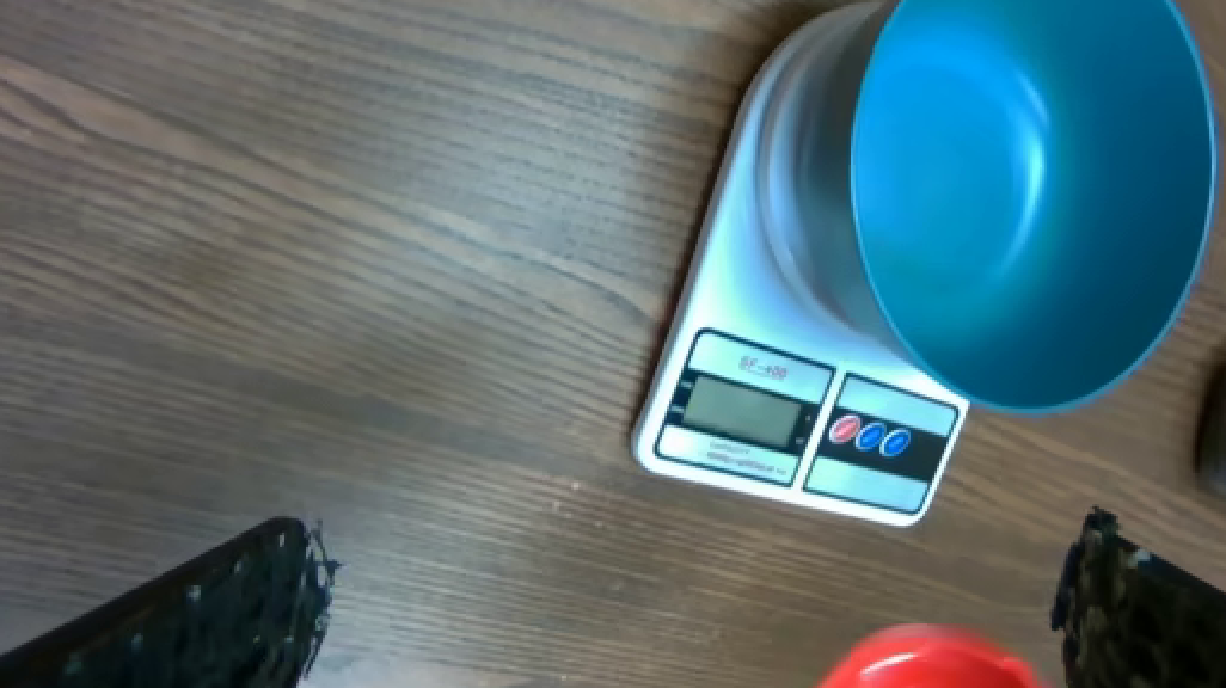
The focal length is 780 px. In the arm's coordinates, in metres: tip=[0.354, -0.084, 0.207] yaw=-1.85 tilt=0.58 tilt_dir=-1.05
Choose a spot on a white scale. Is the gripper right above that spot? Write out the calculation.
White scale: at (758, 242)
Spot straight below the gripper: (457, 352)
Error right in the image ≈ 0.112 m
Error up in the image ≈ 0.042 m
Image right, in the arm's axes = (cos(yaw), sin(yaw)) = (cos(-1.85), sin(-1.85)) = (-0.276, -0.961)
Image up, in the arm's axes = (-sin(yaw), cos(yaw)) = (0.961, -0.276)
Move = error right · image right + error up · image up = 0.112 · (-0.276, -0.961) + 0.042 · (0.961, -0.276) = (0.009, -0.119) m
Goal = tip + move = (0.354, -0.084) + (0.009, -0.119) = (0.363, -0.203) m
Distance to move = √(0.009² + (-0.119)²) = 0.119 m
Lined up (within 0.02 m)? 0.119 ≥ 0.02, so no
